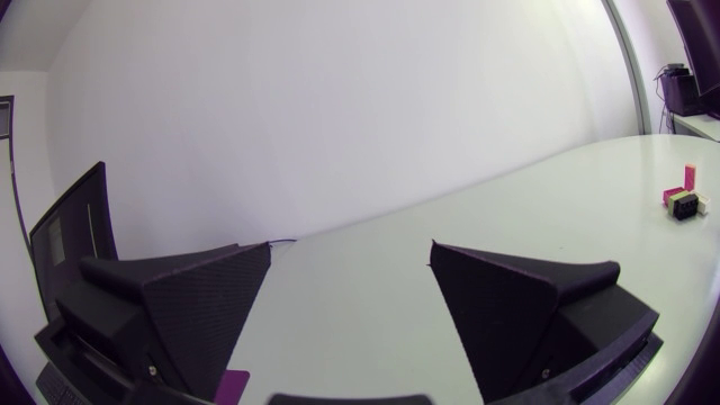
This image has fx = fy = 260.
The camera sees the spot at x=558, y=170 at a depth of 22.6 inches.
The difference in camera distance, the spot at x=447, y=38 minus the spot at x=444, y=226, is 4.7 inches.
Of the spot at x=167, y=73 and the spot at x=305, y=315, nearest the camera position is the spot at x=305, y=315.
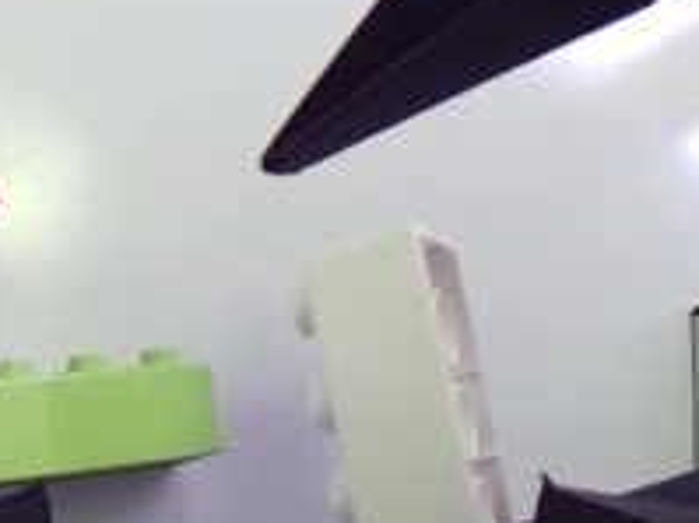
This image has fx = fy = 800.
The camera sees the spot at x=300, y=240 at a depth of 8.6 inches.
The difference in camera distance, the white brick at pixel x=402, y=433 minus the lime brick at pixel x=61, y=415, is -1.0 inches.
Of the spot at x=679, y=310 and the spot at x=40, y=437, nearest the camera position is the spot at x=40, y=437.
